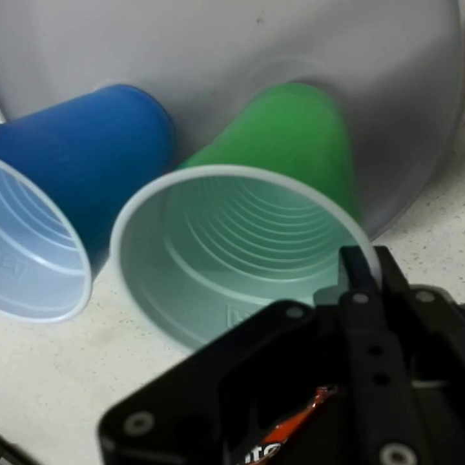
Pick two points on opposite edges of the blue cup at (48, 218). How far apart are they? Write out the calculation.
Physical span ≈ 8.7 cm
Edges: (20, 118), (75, 313)
Apparent span = √((75 - 20)² + (313 - 118)²) = 203 px
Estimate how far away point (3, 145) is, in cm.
17.7
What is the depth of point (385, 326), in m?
0.108
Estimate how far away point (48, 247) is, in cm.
24.9
